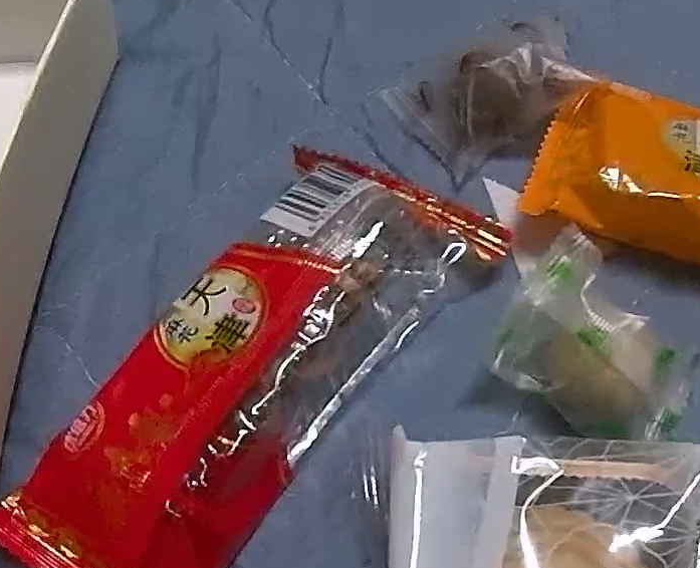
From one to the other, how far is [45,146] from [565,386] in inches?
5.55

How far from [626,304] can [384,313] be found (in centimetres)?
6.5

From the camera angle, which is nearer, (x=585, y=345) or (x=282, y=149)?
(x=585, y=345)

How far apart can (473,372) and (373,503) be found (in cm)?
4.1

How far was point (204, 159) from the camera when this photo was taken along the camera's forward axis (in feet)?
0.699

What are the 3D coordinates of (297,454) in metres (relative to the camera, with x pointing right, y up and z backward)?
(-0.012, -0.038, -0.169)

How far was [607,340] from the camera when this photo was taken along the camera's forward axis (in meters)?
0.163

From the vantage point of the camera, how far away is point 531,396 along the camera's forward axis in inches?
6.98

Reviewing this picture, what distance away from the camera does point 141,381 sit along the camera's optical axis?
0.511 feet

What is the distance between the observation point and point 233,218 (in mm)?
204

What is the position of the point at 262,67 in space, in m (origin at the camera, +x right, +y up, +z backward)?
(-0.029, 0.068, -0.228)

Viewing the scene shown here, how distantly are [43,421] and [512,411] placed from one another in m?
0.117

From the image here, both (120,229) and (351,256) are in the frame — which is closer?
(351,256)

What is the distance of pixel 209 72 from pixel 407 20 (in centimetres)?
6.5

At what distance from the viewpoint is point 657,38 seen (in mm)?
237

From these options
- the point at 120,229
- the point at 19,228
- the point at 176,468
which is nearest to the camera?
the point at 176,468

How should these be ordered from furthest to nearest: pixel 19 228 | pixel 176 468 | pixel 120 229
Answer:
pixel 120 229 → pixel 19 228 → pixel 176 468

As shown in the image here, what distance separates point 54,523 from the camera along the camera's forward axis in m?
0.150

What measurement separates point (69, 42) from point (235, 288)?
8.3 centimetres

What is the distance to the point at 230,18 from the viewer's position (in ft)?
0.779

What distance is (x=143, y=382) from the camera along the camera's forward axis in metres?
0.155

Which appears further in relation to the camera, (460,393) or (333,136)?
(333,136)

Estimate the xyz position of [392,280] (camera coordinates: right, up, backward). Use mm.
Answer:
(10, 1, -176)
